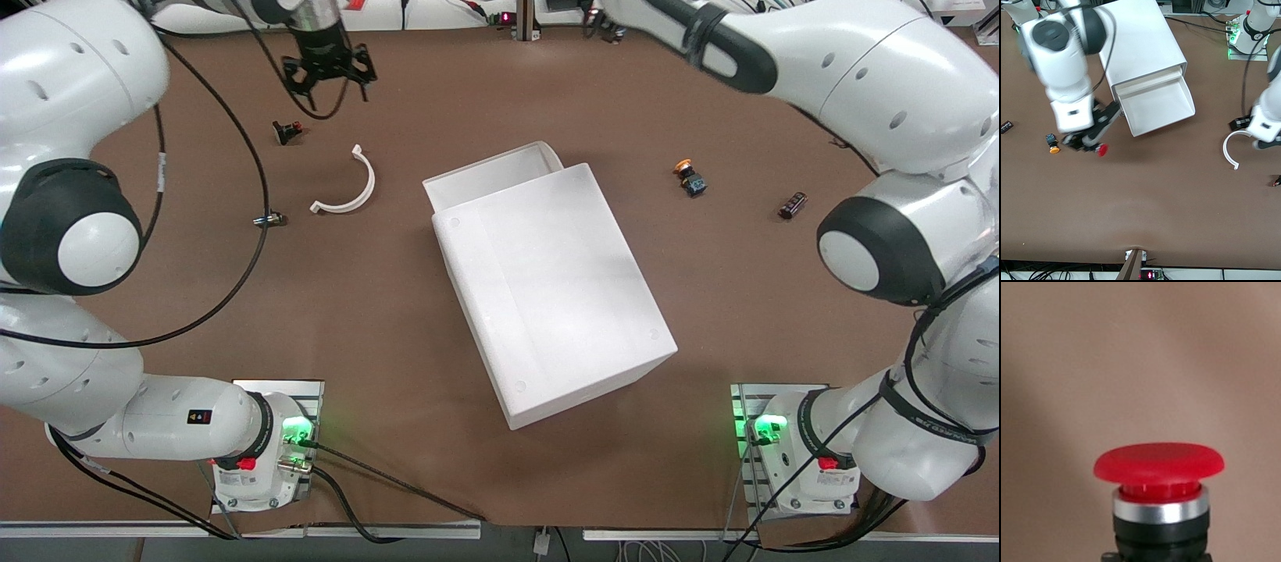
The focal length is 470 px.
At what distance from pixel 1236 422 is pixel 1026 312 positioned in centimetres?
24.5

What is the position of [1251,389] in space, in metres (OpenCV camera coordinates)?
(0.122, -0.035, 0.505)

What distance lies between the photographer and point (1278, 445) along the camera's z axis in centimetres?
50.6

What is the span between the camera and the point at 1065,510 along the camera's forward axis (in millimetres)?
489

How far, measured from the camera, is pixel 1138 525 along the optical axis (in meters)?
0.129

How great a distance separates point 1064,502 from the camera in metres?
0.489

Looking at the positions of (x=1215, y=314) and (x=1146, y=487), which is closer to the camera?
(x=1146, y=487)

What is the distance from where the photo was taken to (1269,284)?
20.07 inches

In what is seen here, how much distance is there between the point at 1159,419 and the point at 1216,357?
0.299ft

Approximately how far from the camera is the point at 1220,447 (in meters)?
0.502

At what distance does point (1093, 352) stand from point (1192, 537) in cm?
38.3

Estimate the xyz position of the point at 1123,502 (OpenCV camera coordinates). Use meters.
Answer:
(-0.005, 0.022, 0.131)

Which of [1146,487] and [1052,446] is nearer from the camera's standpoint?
[1146,487]

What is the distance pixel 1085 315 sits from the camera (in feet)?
1.623

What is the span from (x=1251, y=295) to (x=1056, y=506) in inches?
12.10

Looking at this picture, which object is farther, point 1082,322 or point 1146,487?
point 1082,322

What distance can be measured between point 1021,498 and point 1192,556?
37.9 cm

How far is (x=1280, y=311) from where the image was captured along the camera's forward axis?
0.510 metres

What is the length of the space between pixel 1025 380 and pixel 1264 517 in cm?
29.2

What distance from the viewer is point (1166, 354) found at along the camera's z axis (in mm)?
500

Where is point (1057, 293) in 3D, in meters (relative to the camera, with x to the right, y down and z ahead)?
(-0.083, -0.130, 0.493)
